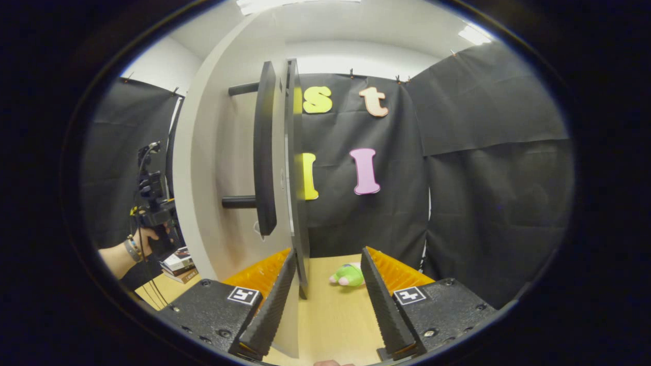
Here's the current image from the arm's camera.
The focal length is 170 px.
Determine whether the point at <336, 277> or the point at <459, 230> is closer to the camera.
Answer:
the point at <336, 277>
I'm trying to figure out if the point at <257, 142> or the point at <388, 203> is closer to the camera. Which?
Answer:
the point at <257, 142>
Between the point at <266, 291> and the point at <421, 128>, which is at greater depth?
Answer:
the point at <421, 128>
